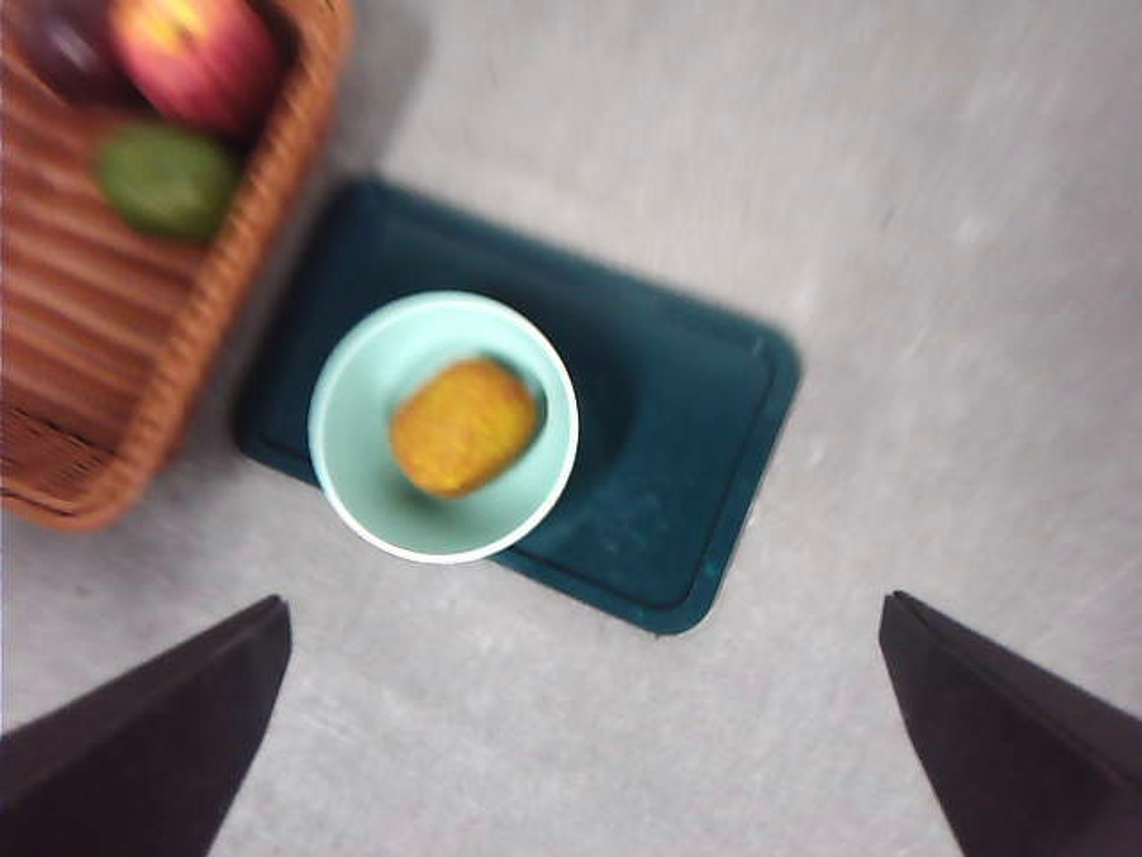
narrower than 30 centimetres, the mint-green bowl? Yes.
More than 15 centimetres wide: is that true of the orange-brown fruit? No.
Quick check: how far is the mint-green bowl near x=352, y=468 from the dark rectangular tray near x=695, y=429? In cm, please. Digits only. 16.8
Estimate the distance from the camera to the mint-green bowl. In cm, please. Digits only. 37.5
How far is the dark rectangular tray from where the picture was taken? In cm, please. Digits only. 40.5
